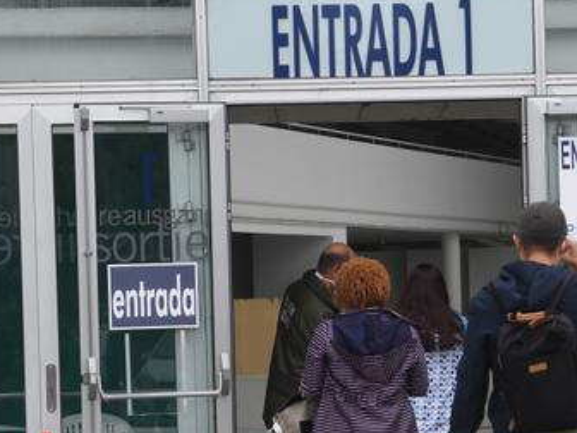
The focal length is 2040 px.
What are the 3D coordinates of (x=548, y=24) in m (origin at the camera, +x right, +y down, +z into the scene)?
(1.41, -1.04, 11.06)

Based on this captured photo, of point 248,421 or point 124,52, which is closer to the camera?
point 124,52

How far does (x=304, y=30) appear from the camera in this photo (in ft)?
36.2

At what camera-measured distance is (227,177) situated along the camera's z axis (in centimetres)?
1091

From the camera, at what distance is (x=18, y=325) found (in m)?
10.9

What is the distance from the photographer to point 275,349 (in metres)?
11.2

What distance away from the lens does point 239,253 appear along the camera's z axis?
27721 mm

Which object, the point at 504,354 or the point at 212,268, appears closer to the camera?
the point at 504,354

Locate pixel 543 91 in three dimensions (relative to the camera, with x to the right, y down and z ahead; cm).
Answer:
(137, -67, 1096)

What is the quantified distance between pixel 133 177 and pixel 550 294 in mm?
4043

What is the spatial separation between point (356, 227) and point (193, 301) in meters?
17.4

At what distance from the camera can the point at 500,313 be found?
7402mm

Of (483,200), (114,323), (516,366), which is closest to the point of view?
(516,366)

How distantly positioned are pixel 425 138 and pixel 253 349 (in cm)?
585

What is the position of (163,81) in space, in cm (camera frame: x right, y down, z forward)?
(-66, -72, 1102)

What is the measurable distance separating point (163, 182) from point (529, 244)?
3770 mm

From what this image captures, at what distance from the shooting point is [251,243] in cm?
2776

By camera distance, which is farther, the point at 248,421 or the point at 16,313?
the point at 248,421

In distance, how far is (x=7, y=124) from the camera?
11.0 meters

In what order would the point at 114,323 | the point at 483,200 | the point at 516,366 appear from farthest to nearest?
the point at 483,200, the point at 114,323, the point at 516,366

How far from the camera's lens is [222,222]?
10.9 metres

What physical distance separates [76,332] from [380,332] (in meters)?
2.10

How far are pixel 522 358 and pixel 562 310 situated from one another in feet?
0.86
